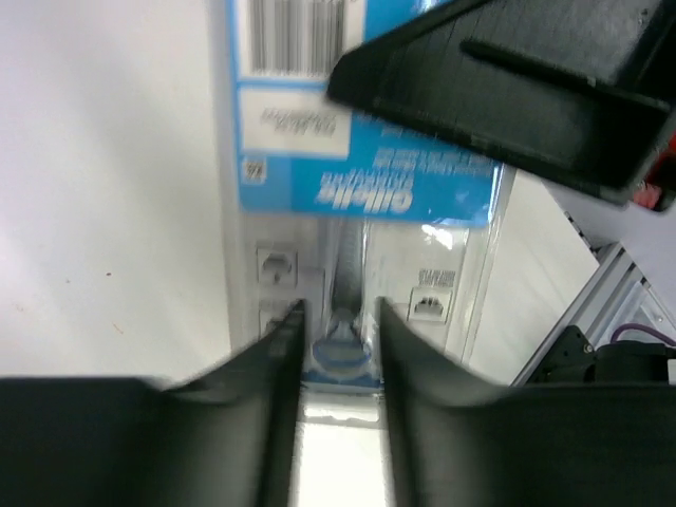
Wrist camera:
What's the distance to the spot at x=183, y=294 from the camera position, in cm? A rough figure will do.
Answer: 37
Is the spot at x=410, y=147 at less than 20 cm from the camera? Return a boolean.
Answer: true
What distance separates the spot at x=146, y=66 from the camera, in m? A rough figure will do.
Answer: 0.41
